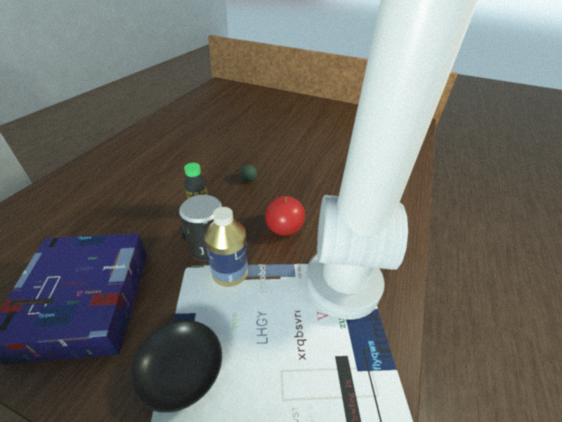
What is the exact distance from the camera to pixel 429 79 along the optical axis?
27.8cm

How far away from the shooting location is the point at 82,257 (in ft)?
1.687

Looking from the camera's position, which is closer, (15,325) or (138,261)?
(15,325)

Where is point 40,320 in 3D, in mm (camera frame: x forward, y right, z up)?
(431, -337, -153)

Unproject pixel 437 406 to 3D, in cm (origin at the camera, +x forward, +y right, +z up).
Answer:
(113.8, 57.8, -72.1)

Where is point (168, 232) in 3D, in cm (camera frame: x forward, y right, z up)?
(64.7, -23.5, -4.5)

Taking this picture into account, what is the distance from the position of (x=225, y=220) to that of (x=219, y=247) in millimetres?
46

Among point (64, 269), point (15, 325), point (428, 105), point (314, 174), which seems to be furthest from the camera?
point (314, 174)

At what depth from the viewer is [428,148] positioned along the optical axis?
3.123 ft

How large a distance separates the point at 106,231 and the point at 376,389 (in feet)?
1.899

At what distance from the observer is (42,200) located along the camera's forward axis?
0.705m

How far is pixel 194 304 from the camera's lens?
20.67 inches

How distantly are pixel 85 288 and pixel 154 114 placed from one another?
2.428 feet

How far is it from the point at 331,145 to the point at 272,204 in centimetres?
41.0

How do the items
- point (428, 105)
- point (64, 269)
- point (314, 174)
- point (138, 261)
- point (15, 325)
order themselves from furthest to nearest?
1. point (314, 174)
2. point (138, 261)
3. point (64, 269)
4. point (15, 325)
5. point (428, 105)

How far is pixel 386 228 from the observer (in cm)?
41.8

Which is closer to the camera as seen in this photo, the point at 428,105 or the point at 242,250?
the point at 428,105

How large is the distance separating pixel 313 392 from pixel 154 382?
22.2 cm

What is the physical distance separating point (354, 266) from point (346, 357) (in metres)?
0.140

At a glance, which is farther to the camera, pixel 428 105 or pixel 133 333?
pixel 133 333

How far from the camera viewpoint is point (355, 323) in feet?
1.671

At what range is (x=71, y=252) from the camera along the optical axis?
52.2 cm

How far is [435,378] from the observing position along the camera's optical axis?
47.69 inches
